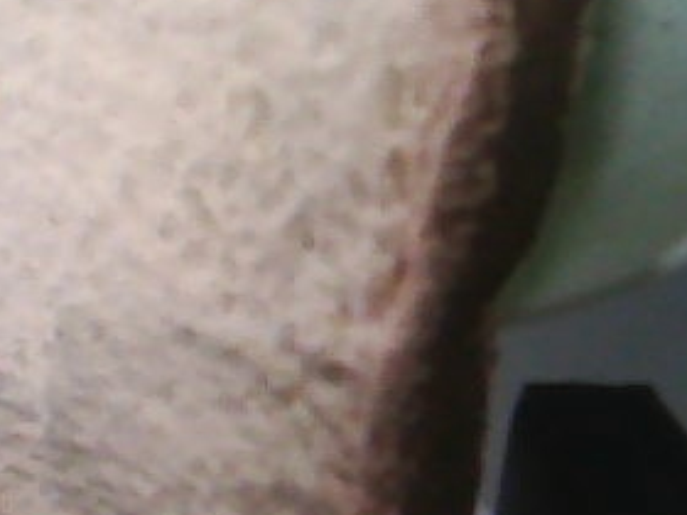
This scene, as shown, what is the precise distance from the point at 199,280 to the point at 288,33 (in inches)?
0.99

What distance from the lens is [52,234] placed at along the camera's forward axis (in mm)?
123

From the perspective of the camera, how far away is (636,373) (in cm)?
13.8

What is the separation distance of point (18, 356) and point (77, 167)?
0.025 metres

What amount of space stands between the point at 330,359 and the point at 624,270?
0.042 metres

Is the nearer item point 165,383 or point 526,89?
point 526,89

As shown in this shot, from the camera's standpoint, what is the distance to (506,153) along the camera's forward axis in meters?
0.094

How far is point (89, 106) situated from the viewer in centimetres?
11.6

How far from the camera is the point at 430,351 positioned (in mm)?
99

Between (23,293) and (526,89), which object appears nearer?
(526,89)

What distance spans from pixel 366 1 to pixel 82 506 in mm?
65

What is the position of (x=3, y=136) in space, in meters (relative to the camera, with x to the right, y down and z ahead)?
(-0.036, -0.013, 0.125)

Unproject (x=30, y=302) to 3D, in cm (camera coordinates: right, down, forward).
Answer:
(-3.4, 0.5, 12.8)

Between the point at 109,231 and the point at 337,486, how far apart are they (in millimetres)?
34

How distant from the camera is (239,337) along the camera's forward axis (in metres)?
0.109

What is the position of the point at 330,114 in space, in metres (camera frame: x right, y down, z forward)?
(-0.001, -0.012, 0.099)

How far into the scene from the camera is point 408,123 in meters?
0.094

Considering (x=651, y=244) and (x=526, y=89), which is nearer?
(x=526, y=89)

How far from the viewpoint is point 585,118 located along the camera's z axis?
124mm

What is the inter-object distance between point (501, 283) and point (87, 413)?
0.048 meters

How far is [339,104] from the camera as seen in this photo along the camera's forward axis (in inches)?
3.85
